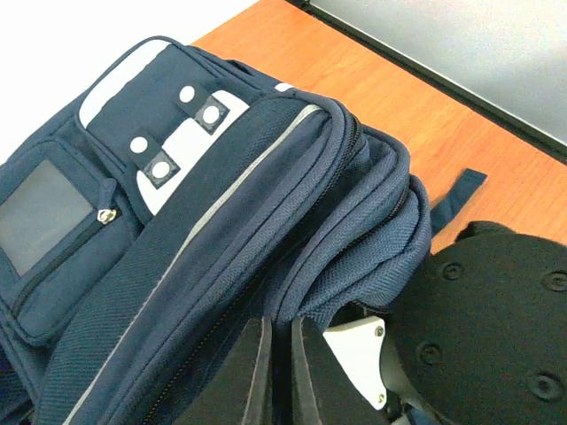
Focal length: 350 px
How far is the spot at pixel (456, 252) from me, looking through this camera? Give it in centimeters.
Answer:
11.3 cm
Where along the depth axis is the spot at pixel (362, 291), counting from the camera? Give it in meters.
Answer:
0.101 m
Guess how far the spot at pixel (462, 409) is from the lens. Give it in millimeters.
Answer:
90 mm
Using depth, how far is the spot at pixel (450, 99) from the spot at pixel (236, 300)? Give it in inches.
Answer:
18.2 in
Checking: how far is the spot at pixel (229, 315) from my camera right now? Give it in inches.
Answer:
4.4 in
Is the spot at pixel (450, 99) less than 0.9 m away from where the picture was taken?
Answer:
Yes
